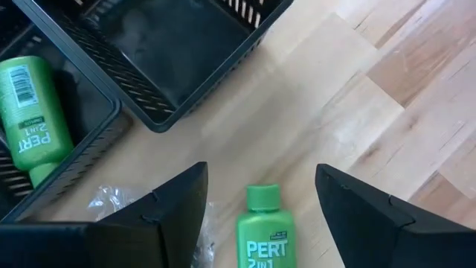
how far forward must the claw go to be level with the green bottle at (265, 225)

2.4 centimetres along the approach axis.

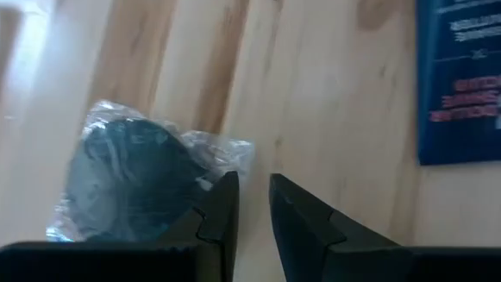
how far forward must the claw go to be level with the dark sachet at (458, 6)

3.0 centimetres along the approach axis.

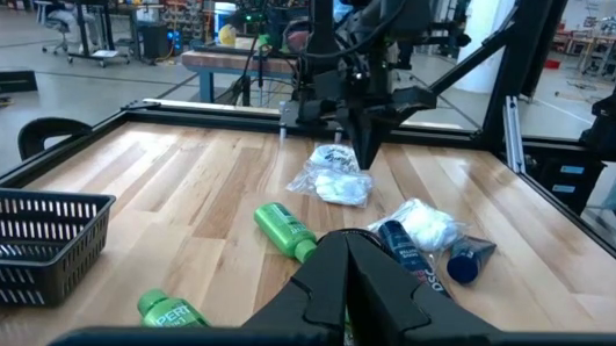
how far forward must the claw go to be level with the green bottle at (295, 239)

24.2 centimetres along the approach axis.

